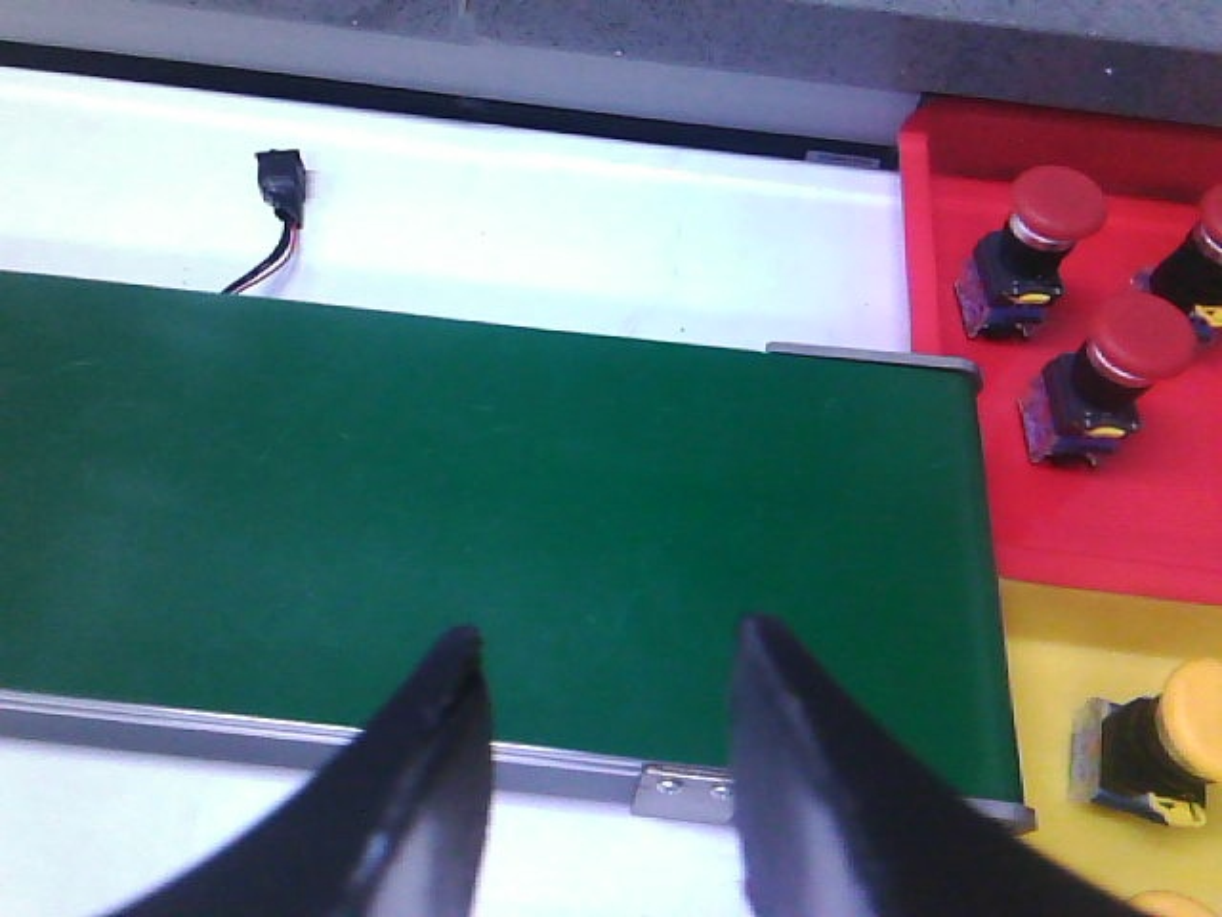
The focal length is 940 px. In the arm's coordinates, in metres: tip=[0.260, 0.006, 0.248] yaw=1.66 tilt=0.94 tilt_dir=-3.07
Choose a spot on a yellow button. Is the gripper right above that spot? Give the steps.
Yellow button: pixel (1173, 744)
Spot straight below the gripper: (616, 893)
Gap right in the picture ≈ 0.164 m
Gap up in the picture ≈ 0.039 m
Picture right, in the arm's axes = (cos(yaw), sin(yaw)) = (cos(1.66), sin(1.66)) = (-0.089, 0.996)
Picture up, in the arm's axes = (-sin(yaw), cos(yaw)) = (-0.996, -0.089)
Move = gap right × picture right + gap up × picture up = 0.164 × (-0.089, 0.996) + 0.039 × (-0.996, -0.089) = (-0.053, 0.160) m
Target = tip + move = (0.260, 0.006) + (-0.053, 0.160) = (0.207, 0.166) m
Distance to move = √((-0.053)² + 0.160²) = 0.169 m
Lined up (within 0.02 m)? 0.169 ≥ 0.02, so no
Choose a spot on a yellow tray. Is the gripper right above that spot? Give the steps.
Yellow tray: pixel (1070, 669)
Spot straight below the gripper: (616, 893)
Gap right in the picture ≈ 0.173 m
Gap up in the picture ≈ 0.084 m
Picture right, in the arm's axes = (cos(yaw), sin(yaw)) = (cos(1.66), sin(1.66)) = (-0.089, 0.996)
Picture up, in the arm's axes = (-sin(yaw), cos(yaw)) = (-0.996, -0.089)
Move = gap right × picture right + gap up × picture up = 0.173 × (-0.089, 0.996) + 0.084 × (-0.996, -0.089) = (-0.099, 0.165) m
Target = tip + move = (0.260, 0.006) + (-0.099, 0.165) = (0.161, 0.171) m
Distance to move = √((-0.099)² + 0.165²) = 0.192 m
Lined up (within 0.02 m)? 0.192 ≥ 0.02, so no
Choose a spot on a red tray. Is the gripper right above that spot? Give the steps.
Red tray: pixel (1108, 518)
Spot straight below the gripper: (616, 893)
Gap right in the picture ≈ 0.205 m
Gap up in the picture ≈ 0.146 m
Picture right, in the arm's axes = (cos(yaw), sin(yaw)) = (cos(1.66), sin(1.66)) = (-0.089, 0.996)
Picture up, in the arm's axes = (-sin(yaw), cos(yaw)) = (-0.996, -0.089)
Move = gap right × picture right + gap up × picture up = 0.205 × (-0.089, 0.996) + 0.146 × (-0.996, -0.089) = (-0.164, 0.191) m
Target = tip + move = (0.260, 0.006) + (-0.164, 0.191) = (0.096, 0.197) m
Distance to move = √((-0.164)² + 0.191²) = 0.252 m
Lined up (within 0.02 m)? 0.252 ≥ 0.02, so no
